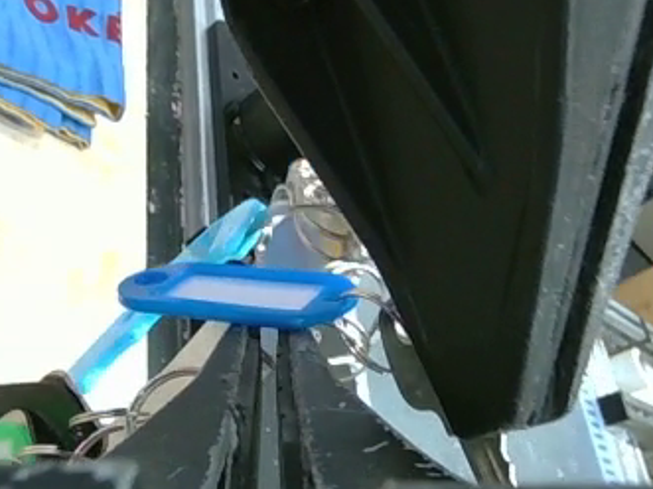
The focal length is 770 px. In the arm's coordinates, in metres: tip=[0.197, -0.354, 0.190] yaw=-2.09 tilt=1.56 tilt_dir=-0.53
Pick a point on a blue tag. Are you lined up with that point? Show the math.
Blue tag: pixel (292, 300)
Spot straight below the gripper: (271, 336)
Offset right in the image ≈ -0.007 m, after correcting for the viewing angle (in raw pixels, the point is right of the landing spot)
Offset up in the image ≈ -0.003 m
Image right, in the arm's axes = (cos(yaw), sin(yaw)) = (cos(-2.09), sin(-2.09)) = (-0.496, -0.868)
Image up, in the arm's axes = (-sin(yaw), cos(yaw)) = (0.868, -0.496)
Move = offset right * image right + offset up * image up = -0.007 * (-0.496, -0.868) + (-0.003) * (0.868, -0.496) = (0.001, 0.008) m
Target = tip + move = (0.197, -0.354) + (0.001, 0.008) = (0.198, -0.346) m
Distance to move = sqrt(0.001^2 + 0.008^2) = 0.008 m
Lined up (within 0.02 m)? 0.008 < 0.02, so yes
